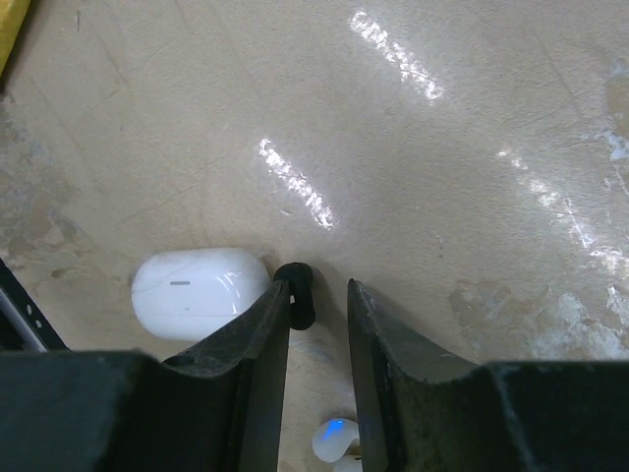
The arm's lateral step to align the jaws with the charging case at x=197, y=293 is 4.9 centimetres left.
